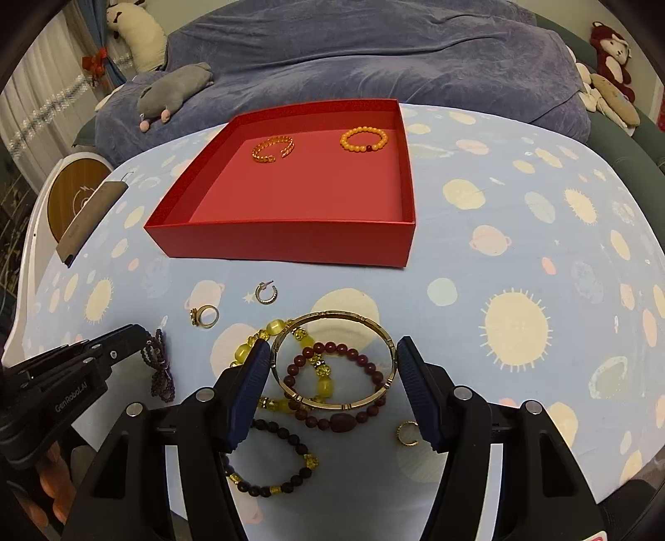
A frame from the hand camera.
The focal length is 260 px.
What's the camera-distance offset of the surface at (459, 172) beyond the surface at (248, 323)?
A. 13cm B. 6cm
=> B. 6cm
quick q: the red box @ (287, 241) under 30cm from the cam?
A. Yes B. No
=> A. Yes
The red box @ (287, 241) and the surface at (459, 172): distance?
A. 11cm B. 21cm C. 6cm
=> B. 21cm
